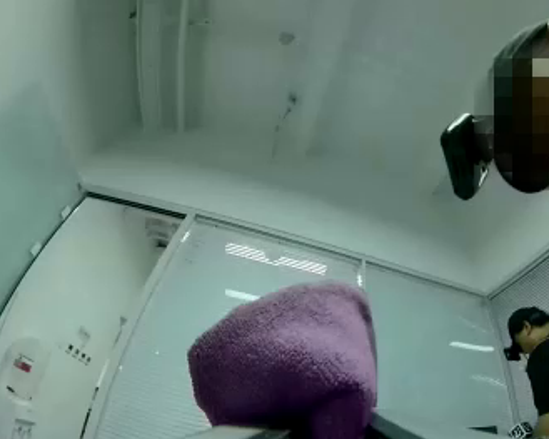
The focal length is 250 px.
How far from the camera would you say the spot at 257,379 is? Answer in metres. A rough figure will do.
0.08 metres

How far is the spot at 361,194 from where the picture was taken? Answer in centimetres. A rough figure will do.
238 centimetres

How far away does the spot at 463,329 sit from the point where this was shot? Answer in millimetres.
1416 millimetres

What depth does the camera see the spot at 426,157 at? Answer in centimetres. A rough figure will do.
243 centimetres

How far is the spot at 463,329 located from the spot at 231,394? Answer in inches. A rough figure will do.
82 inches

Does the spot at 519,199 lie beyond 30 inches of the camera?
yep

